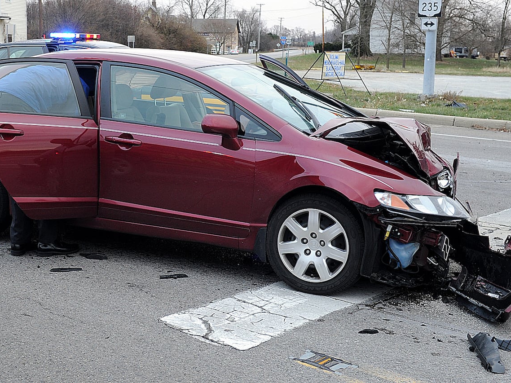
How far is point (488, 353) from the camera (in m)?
3.623
